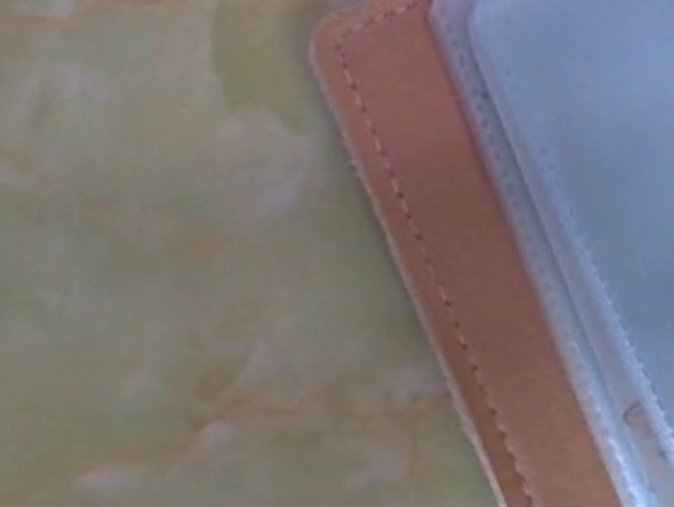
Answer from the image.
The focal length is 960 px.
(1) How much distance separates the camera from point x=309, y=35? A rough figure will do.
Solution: approximately 126 millimetres
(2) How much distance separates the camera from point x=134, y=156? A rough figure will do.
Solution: approximately 128 millimetres
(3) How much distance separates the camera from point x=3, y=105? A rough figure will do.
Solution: approximately 128 millimetres
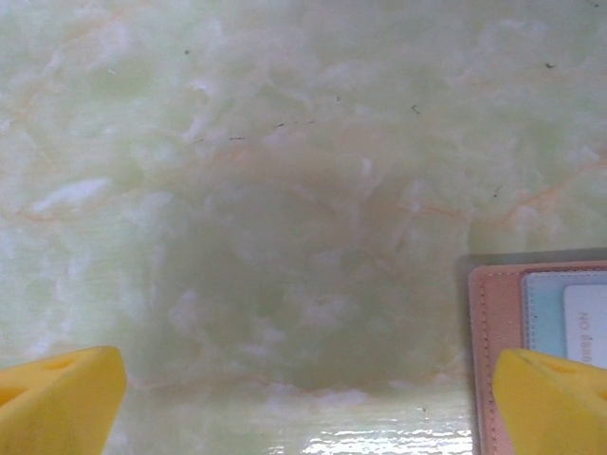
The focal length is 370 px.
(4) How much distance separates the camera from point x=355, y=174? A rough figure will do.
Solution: approximately 137 millimetres
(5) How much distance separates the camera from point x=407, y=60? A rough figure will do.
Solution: approximately 141 millimetres
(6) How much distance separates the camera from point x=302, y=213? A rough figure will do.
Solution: approximately 137 millimetres
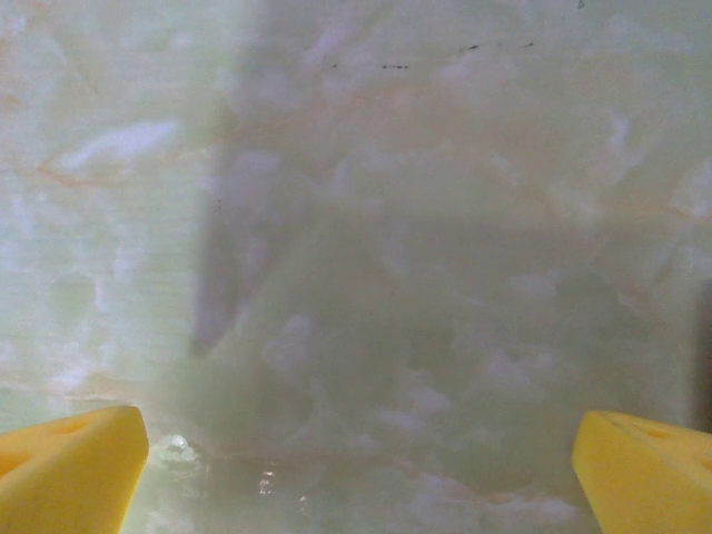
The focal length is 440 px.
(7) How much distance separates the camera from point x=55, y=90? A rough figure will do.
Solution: approximately 104 millimetres
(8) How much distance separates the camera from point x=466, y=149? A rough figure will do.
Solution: approximately 95 millimetres
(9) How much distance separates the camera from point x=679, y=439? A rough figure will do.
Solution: approximately 74 millimetres
